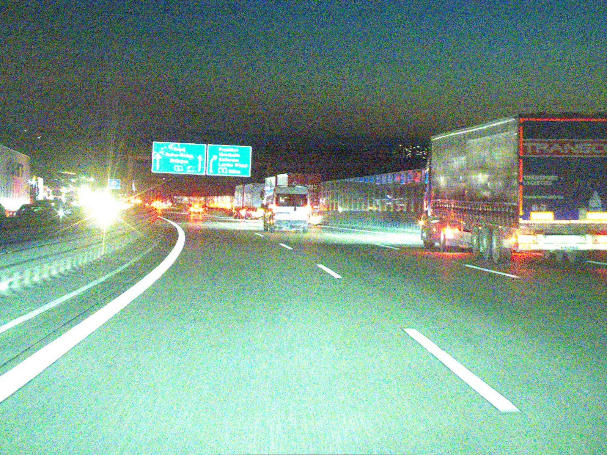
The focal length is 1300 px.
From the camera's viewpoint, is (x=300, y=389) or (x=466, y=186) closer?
(x=300, y=389)

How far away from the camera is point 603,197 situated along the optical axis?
30.7m

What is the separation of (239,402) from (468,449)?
2.51 m

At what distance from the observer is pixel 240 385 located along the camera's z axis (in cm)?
1104

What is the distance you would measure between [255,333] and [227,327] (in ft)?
2.64

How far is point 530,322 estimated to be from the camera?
16986mm

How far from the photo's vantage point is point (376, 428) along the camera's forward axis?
9002mm

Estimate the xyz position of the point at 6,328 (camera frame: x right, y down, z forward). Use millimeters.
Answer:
(-3426, 1158, 14984)

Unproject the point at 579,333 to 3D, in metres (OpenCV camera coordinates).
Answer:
(3.30, 1.26, 15.55)

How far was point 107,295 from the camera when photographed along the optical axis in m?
21.7

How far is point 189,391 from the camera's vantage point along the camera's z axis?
1069 cm

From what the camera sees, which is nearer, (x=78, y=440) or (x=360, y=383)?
(x=78, y=440)

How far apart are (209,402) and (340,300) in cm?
1080

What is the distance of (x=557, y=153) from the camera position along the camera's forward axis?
30.6m

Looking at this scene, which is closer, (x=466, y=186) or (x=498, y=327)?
(x=498, y=327)

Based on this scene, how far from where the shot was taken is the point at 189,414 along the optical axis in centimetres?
950

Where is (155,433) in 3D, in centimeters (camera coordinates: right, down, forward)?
(-99, 137, 871)

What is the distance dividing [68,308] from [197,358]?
6.11m

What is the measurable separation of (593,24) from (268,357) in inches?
775

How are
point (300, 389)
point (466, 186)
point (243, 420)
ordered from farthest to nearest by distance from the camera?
1. point (466, 186)
2. point (300, 389)
3. point (243, 420)

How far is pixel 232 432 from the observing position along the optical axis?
345 inches

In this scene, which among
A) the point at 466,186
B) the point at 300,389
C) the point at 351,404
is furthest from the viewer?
the point at 466,186

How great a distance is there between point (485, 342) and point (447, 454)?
661cm
